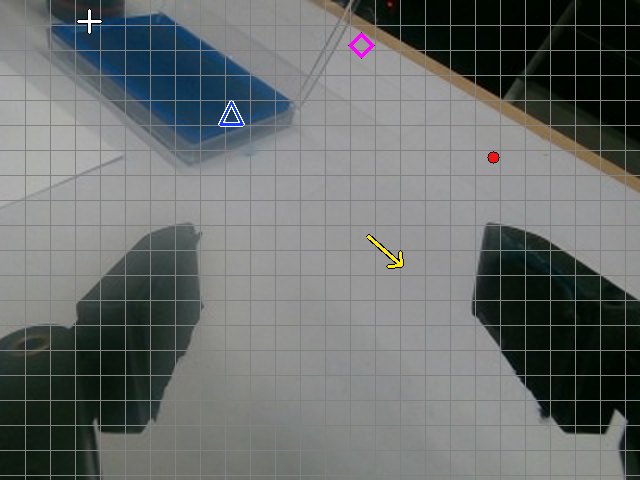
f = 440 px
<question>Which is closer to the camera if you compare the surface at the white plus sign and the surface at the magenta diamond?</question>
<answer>surface at the white plus sign</answer>
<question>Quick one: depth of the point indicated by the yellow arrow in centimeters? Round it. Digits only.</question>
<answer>23</answer>
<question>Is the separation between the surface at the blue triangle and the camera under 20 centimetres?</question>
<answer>No</answer>
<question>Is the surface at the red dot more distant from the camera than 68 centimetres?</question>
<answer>No</answer>
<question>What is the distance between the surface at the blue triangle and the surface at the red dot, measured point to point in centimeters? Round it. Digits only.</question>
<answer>21</answer>
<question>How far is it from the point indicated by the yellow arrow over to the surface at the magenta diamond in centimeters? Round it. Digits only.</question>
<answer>30</answer>
